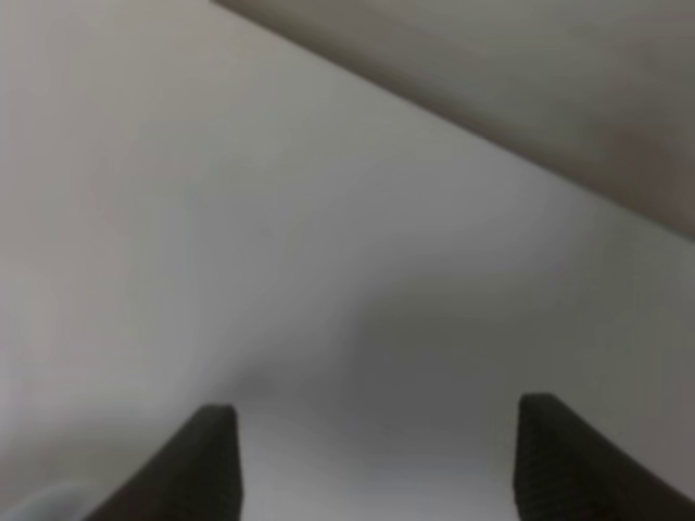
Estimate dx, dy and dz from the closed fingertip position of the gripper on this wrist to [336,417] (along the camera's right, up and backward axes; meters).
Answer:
(-0.006, -0.013, -0.062)

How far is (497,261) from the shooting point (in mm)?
189

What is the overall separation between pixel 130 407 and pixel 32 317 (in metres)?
0.04

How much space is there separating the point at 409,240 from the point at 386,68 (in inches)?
2.49

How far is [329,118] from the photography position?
7.66 inches

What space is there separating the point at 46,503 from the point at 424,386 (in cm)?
11.7

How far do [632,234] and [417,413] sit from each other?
3.22 inches

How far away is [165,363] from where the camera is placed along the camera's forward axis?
18.0cm

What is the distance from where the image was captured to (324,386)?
0.602 feet

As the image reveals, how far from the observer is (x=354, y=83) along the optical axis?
0.20m

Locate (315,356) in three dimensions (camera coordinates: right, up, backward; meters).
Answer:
(-0.010, -0.026, -0.185)

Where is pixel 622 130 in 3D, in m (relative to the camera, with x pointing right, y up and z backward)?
(0.090, 0.043, -0.221)

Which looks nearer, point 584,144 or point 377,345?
point 377,345

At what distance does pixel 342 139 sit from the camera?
0.635 ft

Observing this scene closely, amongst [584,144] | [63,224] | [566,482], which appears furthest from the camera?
[584,144]

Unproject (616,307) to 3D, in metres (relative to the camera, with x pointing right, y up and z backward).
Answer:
(0.076, -0.013, -0.189)

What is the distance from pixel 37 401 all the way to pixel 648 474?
5.79 inches

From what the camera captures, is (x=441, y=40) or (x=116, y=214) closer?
(x=116, y=214)

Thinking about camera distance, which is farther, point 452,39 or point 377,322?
point 452,39

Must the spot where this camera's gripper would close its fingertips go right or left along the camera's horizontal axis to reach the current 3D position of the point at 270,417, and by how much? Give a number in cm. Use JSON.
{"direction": "left", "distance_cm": 2.4}

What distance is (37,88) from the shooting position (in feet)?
0.63

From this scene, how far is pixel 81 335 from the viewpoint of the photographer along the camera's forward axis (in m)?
0.18

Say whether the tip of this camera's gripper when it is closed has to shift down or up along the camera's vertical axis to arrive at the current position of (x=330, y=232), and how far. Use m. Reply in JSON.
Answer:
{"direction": "up", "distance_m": 0.038}

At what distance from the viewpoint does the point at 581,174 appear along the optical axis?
0.715ft

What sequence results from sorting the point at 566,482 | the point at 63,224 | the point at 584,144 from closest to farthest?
the point at 566,482, the point at 63,224, the point at 584,144

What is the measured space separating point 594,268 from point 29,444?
0.16 metres

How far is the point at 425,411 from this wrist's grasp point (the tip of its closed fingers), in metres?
0.07
